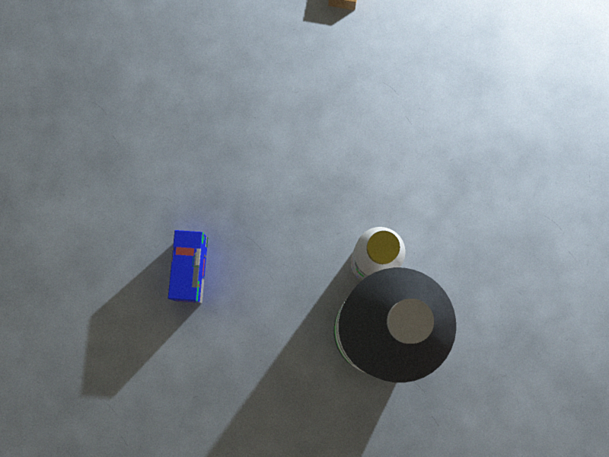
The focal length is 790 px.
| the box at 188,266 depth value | 32 in |
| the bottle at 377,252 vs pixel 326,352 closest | the bottle at 377,252 |
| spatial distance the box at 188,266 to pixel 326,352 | 7 in |
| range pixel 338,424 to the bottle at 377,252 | 8 in |
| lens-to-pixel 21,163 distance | 34 in |
